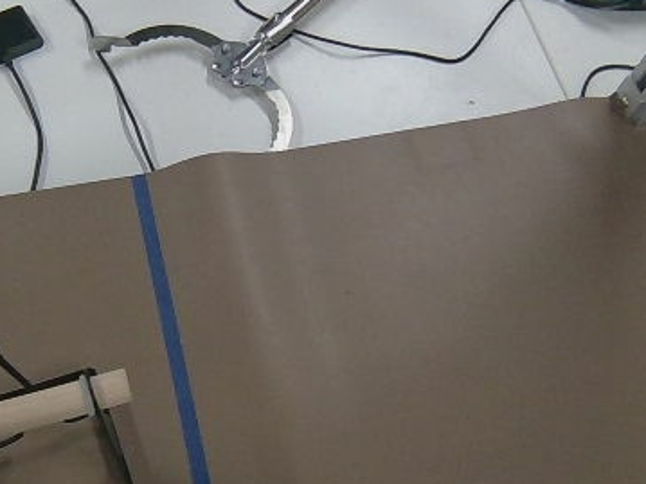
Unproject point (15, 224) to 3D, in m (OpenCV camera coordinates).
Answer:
(-0.206, -0.012, 0.545)

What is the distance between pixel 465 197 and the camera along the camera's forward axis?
2.000 feet

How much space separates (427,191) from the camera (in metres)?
0.607

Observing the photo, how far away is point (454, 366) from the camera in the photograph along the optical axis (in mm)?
548

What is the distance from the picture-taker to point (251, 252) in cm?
56.1

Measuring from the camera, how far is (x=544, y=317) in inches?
22.65

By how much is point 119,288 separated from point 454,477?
24.3 cm

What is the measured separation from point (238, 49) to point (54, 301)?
0.332m

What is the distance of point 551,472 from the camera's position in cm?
52.6

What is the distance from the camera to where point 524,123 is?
648 millimetres

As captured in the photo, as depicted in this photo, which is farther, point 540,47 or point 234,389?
point 540,47

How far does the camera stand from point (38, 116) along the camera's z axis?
0.708m

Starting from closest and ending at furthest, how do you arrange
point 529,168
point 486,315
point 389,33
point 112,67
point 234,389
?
point 234,389 < point 486,315 < point 529,168 < point 112,67 < point 389,33

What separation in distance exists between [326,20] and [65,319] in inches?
16.51

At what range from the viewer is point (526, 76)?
81.0 centimetres

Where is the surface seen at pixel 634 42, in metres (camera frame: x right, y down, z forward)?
(0.301, -0.193, 0.848)

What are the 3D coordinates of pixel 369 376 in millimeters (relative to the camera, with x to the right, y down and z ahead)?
(30, 87, 536)

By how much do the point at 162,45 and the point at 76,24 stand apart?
82 mm

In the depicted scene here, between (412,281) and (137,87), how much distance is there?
0.325 m

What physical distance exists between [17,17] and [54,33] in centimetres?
3.6

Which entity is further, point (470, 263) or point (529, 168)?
point (529, 168)

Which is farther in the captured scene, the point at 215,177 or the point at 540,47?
the point at 540,47

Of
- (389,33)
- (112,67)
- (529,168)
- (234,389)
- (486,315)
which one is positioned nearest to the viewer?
(234,389)
